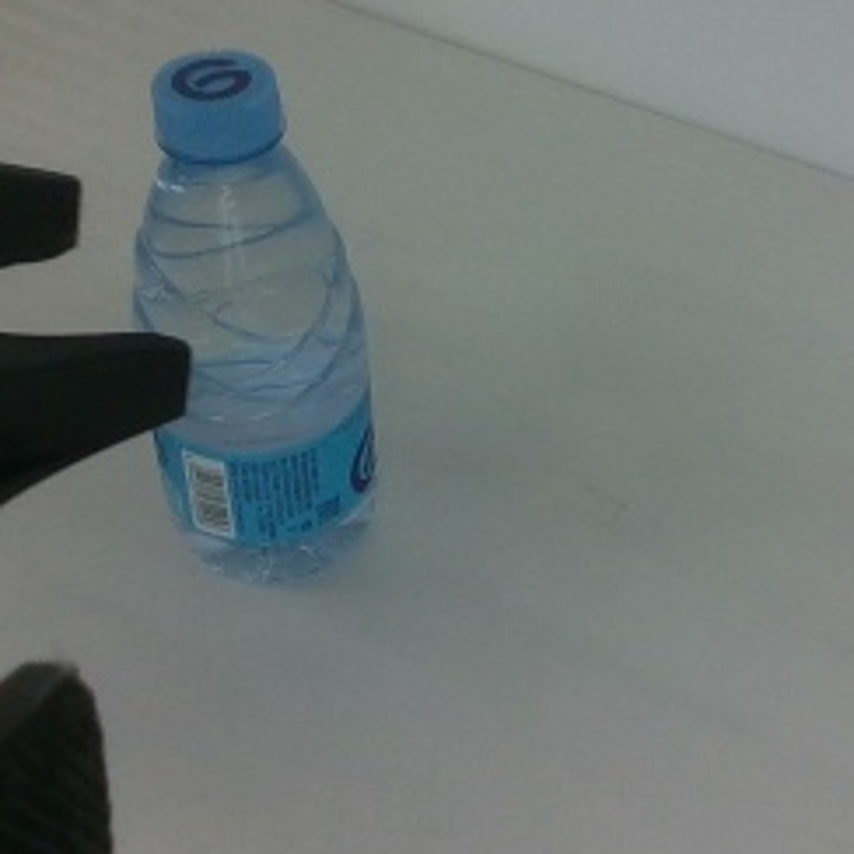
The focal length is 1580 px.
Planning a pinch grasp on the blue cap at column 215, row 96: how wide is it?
approximately 3.1 cm
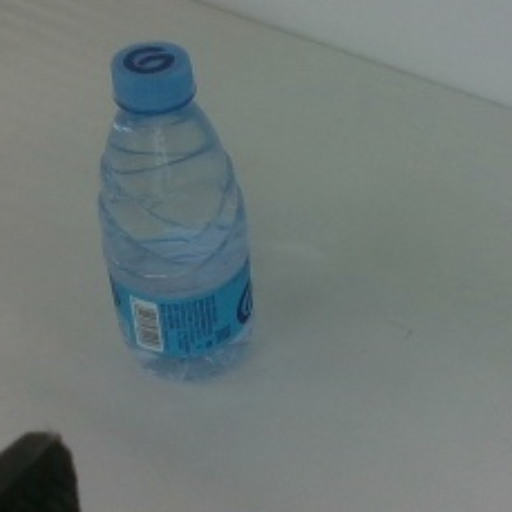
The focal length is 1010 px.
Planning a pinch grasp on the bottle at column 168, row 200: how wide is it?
approximately 6.0 cm
